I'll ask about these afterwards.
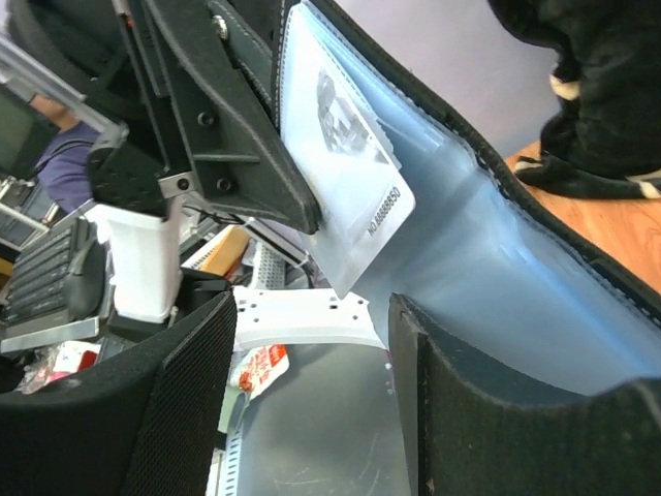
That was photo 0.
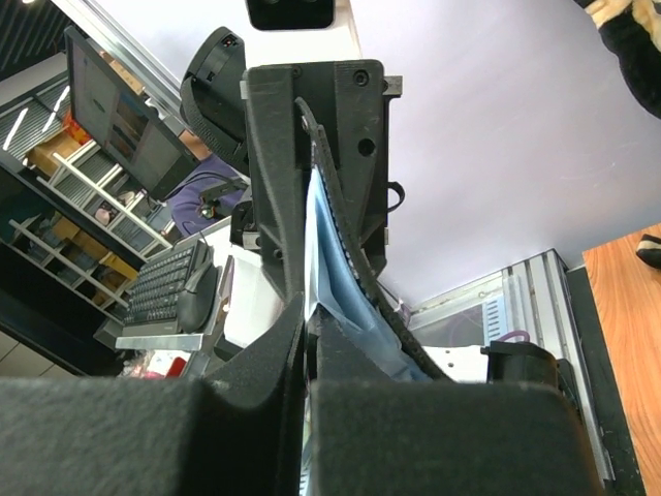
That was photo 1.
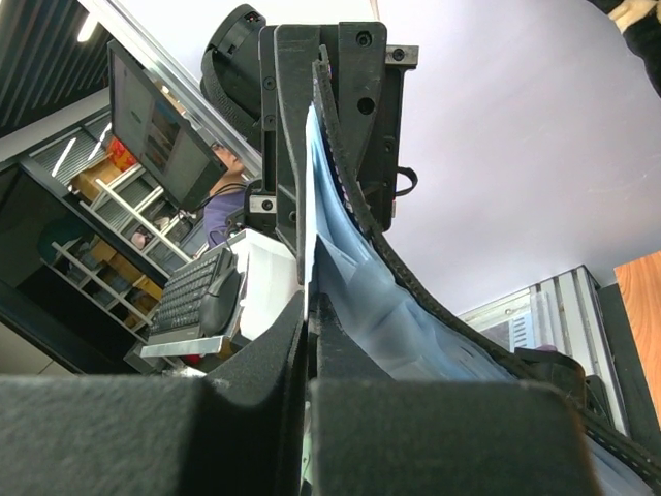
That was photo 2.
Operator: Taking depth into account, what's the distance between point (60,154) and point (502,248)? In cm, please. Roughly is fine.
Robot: I'd say 475 centimetres.
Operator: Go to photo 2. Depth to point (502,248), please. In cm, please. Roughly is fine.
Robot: Close to 72 centimetres.
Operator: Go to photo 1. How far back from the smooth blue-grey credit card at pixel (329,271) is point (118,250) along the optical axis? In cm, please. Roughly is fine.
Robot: Point (118,250) is 415 centimetres farther back.
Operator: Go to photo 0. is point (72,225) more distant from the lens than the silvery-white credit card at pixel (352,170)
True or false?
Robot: True
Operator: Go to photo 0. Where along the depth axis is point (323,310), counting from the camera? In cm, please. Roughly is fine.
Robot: Depth: 48 centimetres.
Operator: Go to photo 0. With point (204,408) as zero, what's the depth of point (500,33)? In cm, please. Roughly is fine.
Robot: Approximately 46 centimetres.
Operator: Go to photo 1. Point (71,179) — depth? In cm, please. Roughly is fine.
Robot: Maybe 397 centimetres.
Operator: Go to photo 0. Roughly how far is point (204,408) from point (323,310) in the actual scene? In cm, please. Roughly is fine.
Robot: approx 37 centimetres
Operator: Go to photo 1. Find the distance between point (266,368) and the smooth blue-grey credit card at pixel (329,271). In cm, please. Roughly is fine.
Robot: ~5 centimetres
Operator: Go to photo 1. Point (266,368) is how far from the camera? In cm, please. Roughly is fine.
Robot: I'd estimate 8 centimetres.
